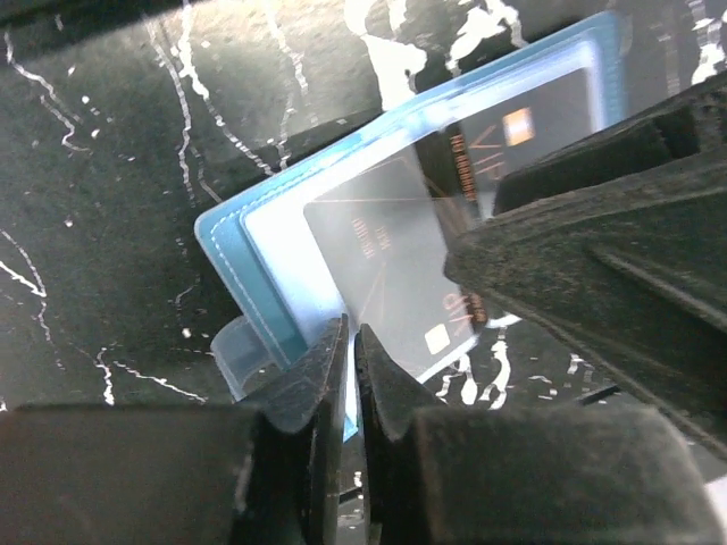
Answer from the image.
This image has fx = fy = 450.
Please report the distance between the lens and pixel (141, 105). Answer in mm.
Roughly 129mm.
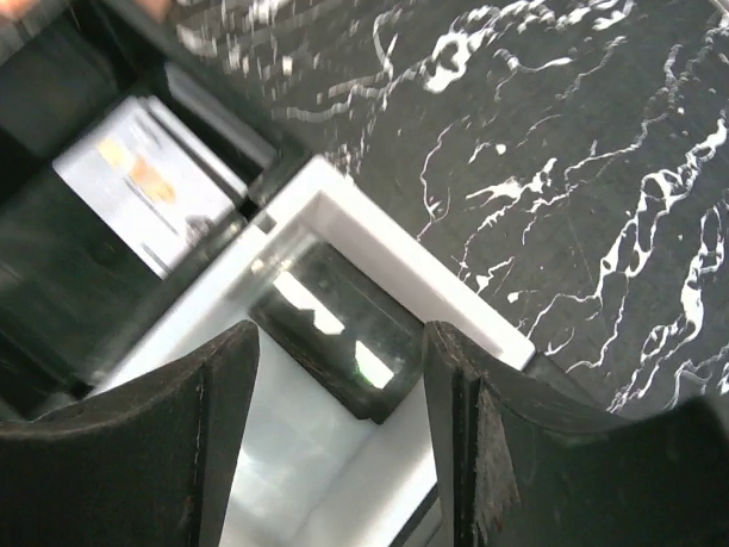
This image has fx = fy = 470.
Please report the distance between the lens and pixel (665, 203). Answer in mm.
Roughly 298mm.
